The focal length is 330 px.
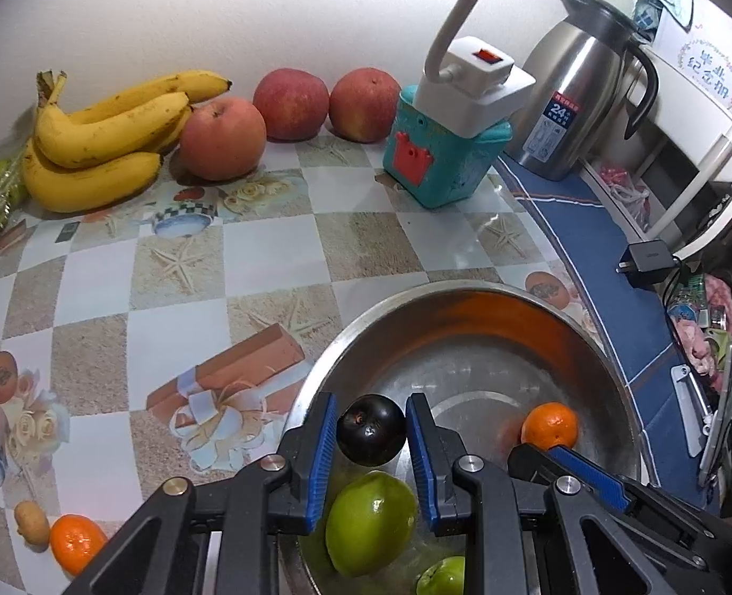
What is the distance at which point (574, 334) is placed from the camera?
0.617ft

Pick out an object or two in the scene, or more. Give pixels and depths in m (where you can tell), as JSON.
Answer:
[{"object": "small potato", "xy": [32, 523]}, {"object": "steel bowl", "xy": [622, 393], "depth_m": 0.170}, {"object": "tangerine", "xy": [550, 425], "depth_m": 0.153}, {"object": "teal box", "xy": [442, 154], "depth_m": 0.220}, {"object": "dark plum", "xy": [371, 436], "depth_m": 0.112}, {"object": "black charger", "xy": [646, 263]}]

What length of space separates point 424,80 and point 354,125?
0.395 ft

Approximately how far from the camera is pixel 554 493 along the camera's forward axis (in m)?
0.06

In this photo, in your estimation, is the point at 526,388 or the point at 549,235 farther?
the point at 549,235

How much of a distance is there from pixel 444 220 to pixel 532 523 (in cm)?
23.7

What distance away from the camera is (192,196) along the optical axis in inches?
8.73

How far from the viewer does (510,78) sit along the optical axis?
0.618 ft

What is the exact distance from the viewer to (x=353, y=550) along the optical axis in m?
0.10

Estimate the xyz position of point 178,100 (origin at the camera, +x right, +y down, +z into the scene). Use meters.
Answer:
(-0.150, -0.161, 0.195)

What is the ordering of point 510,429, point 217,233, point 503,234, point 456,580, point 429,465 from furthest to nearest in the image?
point 503,234, point 217,233, point 510,429, point 456,580, point 429,465

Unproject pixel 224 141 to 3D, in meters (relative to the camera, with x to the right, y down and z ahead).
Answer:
(-0.102, -0.115, 0.201)

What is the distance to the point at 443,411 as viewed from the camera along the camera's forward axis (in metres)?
0.18

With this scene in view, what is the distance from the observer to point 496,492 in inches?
2.49

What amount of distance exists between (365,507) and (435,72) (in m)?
0.20

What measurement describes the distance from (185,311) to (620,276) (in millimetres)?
428

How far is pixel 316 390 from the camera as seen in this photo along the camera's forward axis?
0.14m

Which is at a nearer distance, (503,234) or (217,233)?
(217,233)
